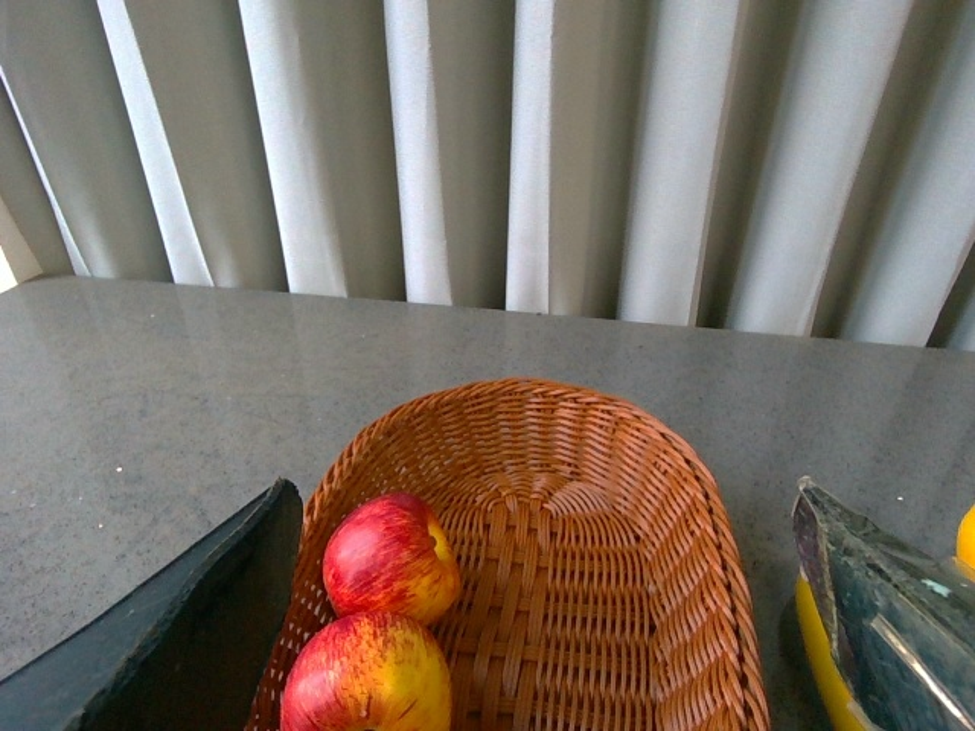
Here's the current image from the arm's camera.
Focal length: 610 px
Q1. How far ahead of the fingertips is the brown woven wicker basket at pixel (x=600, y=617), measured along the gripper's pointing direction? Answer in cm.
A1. 15.2

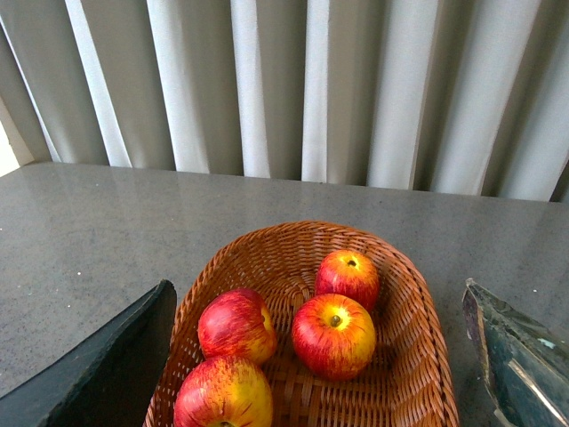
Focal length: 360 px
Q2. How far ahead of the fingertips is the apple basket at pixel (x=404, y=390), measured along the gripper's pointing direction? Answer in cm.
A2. 11.2

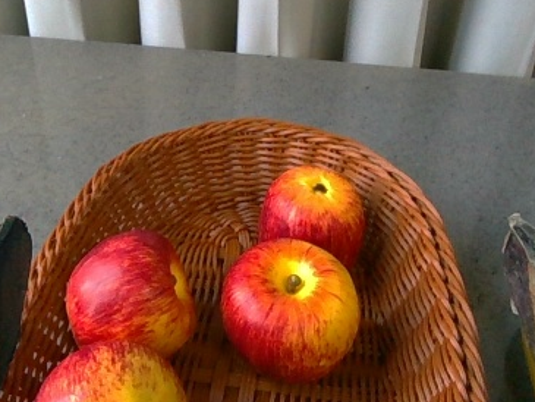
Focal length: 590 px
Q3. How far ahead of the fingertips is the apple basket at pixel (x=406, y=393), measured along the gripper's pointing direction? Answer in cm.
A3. 11.4

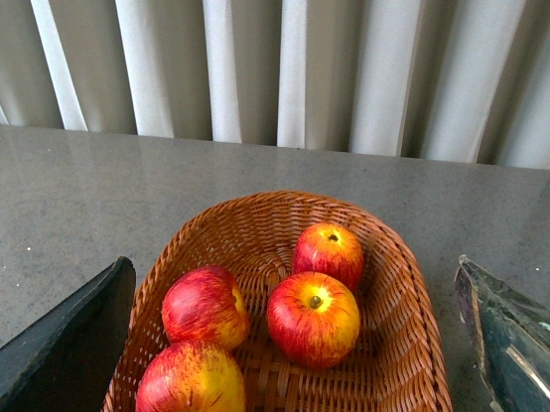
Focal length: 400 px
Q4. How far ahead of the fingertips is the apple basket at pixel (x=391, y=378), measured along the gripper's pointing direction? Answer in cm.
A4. 11.3

